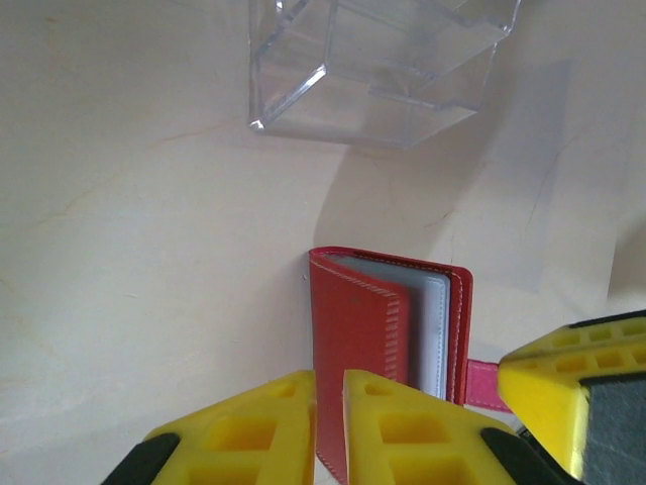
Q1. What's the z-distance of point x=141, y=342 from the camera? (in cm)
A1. 14.7

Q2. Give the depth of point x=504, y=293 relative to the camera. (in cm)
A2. 34.4

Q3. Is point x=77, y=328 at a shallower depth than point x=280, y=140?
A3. yes

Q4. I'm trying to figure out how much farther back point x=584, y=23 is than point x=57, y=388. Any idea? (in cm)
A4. 24.9

